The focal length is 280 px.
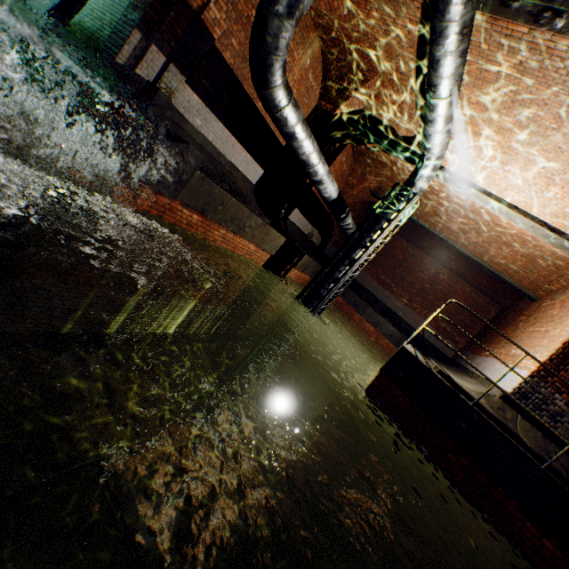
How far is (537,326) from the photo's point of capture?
847 centimetres

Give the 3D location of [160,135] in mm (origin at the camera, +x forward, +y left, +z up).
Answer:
(4668, 2035, 2443)

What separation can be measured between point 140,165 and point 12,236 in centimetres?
214

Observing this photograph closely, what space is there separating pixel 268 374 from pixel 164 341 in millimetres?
5645

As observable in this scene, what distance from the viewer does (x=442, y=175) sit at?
820cm

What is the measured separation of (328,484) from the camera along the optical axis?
5.78m

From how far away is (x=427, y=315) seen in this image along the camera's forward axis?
54.1 ft

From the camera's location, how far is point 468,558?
4.75m

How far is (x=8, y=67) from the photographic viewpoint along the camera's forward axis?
3.33 metres

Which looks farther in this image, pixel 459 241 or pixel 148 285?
pixel 459 241

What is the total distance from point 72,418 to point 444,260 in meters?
17.2

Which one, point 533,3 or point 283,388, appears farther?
point 283,388

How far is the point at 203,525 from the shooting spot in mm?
5309

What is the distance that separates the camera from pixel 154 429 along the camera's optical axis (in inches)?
253

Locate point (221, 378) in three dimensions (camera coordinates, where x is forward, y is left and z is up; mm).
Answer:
(9648, 2126, -3181)

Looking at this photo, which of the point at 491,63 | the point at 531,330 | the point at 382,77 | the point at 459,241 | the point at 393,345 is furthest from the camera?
the point at 393,345

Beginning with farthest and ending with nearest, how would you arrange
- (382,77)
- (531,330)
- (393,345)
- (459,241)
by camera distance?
(393,345) > (459,241) > (531,330) > (382,77)

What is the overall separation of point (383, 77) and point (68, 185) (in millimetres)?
7550

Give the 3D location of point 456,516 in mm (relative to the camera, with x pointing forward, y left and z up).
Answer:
(4891, -2957, -3997)

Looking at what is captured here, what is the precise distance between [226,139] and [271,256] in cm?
368

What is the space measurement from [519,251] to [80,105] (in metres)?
12.3

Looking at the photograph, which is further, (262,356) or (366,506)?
(262,356)

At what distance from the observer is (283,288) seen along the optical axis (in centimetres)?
1181
